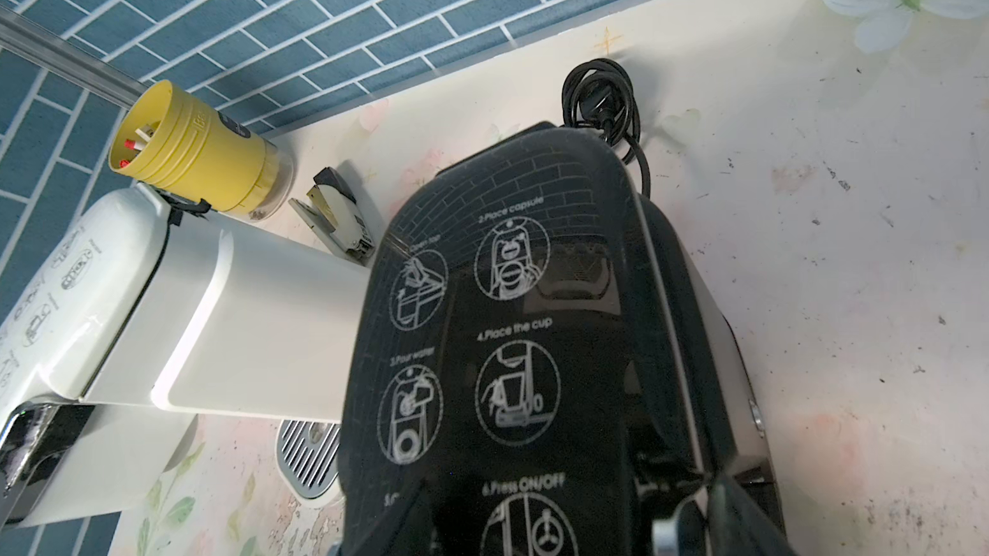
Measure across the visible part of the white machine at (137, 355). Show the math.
Actual span ≈ 14.4 cm
Edges: (81, 217), (175, 448)
Apparent span = sqrt((175 - 81)^2 + (448 - 217)^2) = 249 px
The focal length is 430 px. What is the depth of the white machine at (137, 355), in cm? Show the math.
Depth = focal length * actual span / apparent span = 430 * 14.4 / 249 = 24.9 cm
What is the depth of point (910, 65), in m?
0.320
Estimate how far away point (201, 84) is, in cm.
65.1
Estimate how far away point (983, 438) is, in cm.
24.1
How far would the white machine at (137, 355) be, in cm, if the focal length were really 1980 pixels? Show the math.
Depth = focal length * actual span / apparent span = 1980 * 14.4 / 249 = 114.5 cm
